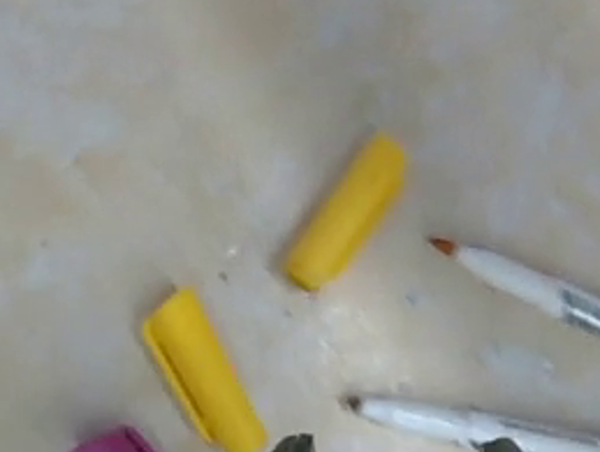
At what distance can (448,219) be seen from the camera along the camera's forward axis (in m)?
0.240

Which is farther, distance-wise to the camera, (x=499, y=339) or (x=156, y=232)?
(x=499, y=339)

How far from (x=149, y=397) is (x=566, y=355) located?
0.115m

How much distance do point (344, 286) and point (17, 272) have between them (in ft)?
0.252

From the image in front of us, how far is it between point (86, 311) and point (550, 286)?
0.119 metres

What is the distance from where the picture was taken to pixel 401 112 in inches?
9.40

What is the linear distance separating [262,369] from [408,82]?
83 millimetres

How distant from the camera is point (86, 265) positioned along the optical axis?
0.699 feet

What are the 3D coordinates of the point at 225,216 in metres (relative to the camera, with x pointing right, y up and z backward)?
(-0.017, 0.002, -0.223)

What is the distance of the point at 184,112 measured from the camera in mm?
223

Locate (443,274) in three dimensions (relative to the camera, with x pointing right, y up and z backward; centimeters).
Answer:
(3.8, -1.3, -23.8)

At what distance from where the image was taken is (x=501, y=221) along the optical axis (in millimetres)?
244

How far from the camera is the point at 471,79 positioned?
0.246 metres

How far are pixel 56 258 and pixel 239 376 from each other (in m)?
0.050

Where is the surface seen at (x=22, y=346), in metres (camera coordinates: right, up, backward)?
(-0.062, -0.027, -0.207)

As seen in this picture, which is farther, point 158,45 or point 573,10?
point 573,10

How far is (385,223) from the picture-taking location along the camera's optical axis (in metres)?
0.235

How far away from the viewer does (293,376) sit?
0.735ft

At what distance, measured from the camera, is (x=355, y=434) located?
0.227m
